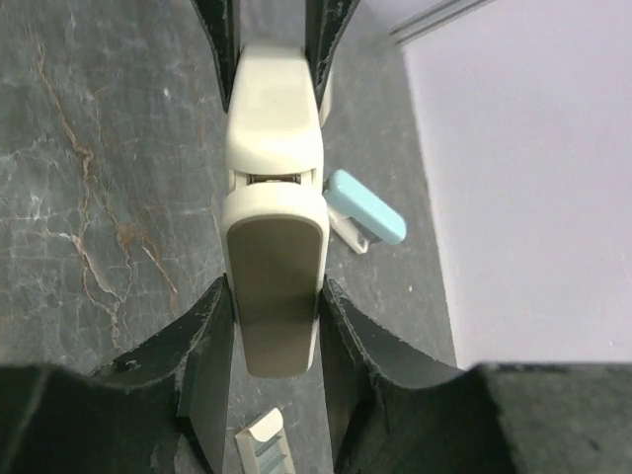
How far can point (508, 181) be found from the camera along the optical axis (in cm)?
70.3

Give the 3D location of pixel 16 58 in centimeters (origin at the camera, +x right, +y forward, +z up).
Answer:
(-14.4, 19.3, 8.6)

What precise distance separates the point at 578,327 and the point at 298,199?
0.64 m

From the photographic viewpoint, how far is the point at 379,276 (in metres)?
0.49

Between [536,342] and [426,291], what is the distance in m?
0.18

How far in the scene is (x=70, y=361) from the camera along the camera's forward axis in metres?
0.18

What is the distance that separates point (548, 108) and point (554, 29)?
0.438 feet

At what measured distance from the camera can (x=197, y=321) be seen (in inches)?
3.71

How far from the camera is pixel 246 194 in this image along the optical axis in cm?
10.5

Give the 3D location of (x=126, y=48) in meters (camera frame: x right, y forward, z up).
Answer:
(-0.116, 0.252, 0.115)

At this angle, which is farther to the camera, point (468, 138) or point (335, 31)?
point (468, 138)

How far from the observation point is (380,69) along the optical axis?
0.67 m

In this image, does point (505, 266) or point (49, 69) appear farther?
point (505, 266)

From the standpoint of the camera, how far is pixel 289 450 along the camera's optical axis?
0.28 m

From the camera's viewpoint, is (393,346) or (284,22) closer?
(393,346)

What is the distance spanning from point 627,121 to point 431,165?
0.28 meters

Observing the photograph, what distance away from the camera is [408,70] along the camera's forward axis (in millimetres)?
811
